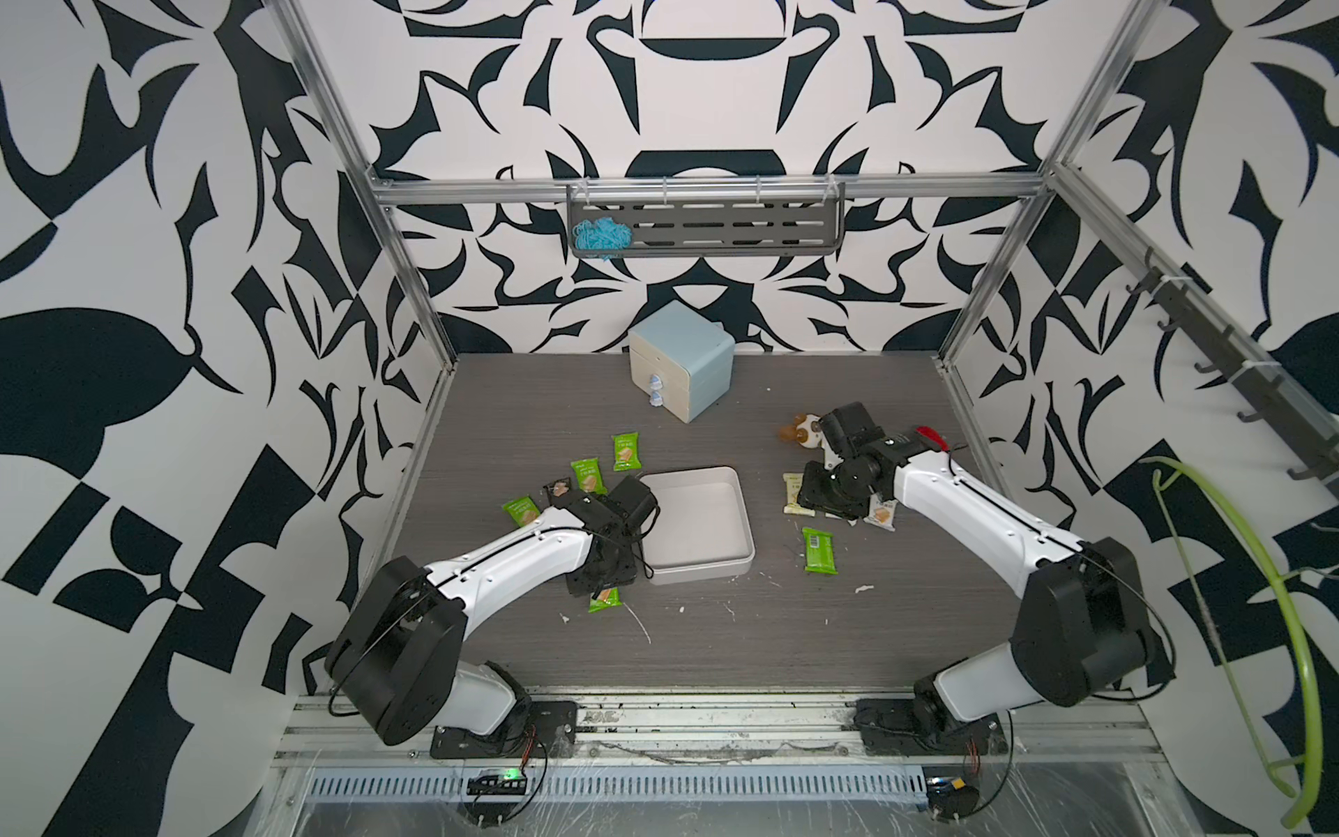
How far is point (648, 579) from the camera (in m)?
0.878
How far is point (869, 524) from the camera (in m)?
0.951
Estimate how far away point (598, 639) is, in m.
0.842
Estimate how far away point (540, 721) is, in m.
0.760
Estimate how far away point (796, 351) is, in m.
1.262
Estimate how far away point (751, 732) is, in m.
0.756
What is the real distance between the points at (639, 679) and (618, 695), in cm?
3.7
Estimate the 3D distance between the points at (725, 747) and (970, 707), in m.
0.325
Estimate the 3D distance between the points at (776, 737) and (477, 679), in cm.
43.5
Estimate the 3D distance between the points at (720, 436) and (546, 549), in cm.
58.8
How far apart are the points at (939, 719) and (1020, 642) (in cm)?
25.7
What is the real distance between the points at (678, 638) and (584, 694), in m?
0.161
